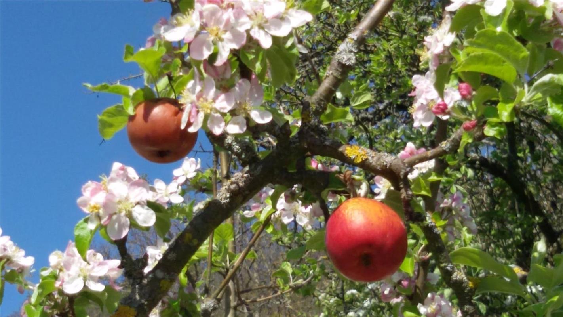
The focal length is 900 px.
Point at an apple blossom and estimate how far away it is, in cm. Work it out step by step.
Position in the image: (82, 270)
Edges: (51, 266), (120, 274)
Size in the image = sqrt((120 - 51)**2 + (274 - 266)**2) = 69 px
Actual size ~ 6.9 cm
Depth = focal length * actual size / size in the image = 900 * 6.9 / 69 = 90.0 cm
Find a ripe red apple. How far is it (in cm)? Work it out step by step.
Position in the image: (366, 240)
Edges: (343, 203), (387, 275)
Size in the image = sqrt((387 - 343)**2 + (275 - 203)**2) = 84 px
Actual size ~ 7.2 cm
Depth = focal length * actual size / size in the image = 900 * 7.2 / 84 = 77.1 cm
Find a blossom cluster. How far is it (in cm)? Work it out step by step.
Position in the image: (130, 197)
Edges: (84, 211), (199, 167)
Size in the image = sqrt((199 - 84)**2 + (211 - 167)**2) = 123 px
Actual size ~ 11.2 cm
Depth = focal length * actual size / size in the image = 900 * 11.2 / 123 = 82.0 cm
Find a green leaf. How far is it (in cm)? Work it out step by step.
Position in the image: (481, 262)
Edges: (452, 251), (517, 275)
Size in the image = sqrt((517 - 452)**2 + (275 - 251)**2) = 69 px
Actual size ~ 6.4 cm
Depth = focal length * actual size / size in the image = 900 * 6.4 / 69 = 83.5 cm
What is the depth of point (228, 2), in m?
0.77
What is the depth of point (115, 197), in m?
0.81
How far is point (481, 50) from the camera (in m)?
0.72
